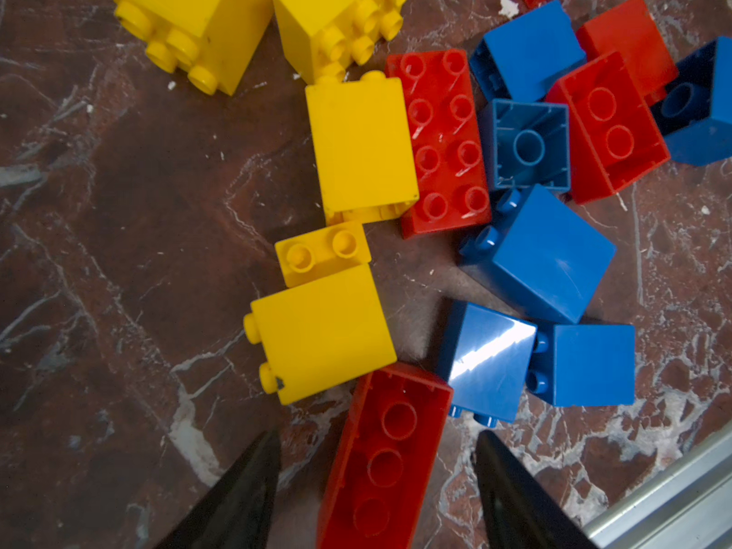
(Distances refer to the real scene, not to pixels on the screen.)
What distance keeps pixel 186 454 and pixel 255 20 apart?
0.16 m

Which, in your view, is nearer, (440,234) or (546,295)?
(546,295)

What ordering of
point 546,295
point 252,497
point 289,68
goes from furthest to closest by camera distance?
1. point 289,68
2. point 546,295
3. point 252,497

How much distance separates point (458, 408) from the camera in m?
0.12

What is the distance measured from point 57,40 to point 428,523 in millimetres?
234

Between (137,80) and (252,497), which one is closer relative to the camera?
(252,497)

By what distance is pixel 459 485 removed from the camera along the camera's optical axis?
0.14 metres

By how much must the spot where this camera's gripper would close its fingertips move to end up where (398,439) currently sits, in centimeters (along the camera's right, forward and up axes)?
(0.9, 1.3, -0.3)

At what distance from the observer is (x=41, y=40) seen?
0.12 metres

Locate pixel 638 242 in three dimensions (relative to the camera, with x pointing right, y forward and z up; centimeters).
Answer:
(13.4, 14.7, 1.5)

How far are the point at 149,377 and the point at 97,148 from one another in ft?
0.28

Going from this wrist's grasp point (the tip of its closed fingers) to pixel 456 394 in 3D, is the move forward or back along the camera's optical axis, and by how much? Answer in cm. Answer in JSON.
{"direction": "forward", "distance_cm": 2.5}

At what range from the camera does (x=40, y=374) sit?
0.12m

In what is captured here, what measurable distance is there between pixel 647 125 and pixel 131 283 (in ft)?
0.71

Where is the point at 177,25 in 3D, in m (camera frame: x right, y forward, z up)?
(-0.057, 0.096, 0.071)

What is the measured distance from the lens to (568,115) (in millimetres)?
120

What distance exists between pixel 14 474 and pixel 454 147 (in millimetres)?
197

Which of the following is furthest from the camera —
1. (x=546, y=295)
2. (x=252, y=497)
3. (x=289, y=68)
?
(x=289, y=68)

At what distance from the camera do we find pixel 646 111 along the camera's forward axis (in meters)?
0.12

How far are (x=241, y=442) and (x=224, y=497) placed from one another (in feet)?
0.20

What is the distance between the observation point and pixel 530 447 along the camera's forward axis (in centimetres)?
13.8

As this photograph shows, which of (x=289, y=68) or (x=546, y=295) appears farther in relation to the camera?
(x=289, y=68)

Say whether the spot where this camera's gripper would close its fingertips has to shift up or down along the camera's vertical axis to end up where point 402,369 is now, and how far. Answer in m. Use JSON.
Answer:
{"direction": "up", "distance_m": 0.018}

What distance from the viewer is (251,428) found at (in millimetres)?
126

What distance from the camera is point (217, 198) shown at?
4.97 inches

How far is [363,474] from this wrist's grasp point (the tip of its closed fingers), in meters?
0.02

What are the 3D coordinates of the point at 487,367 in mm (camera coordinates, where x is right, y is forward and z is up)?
(48, 121, -34)
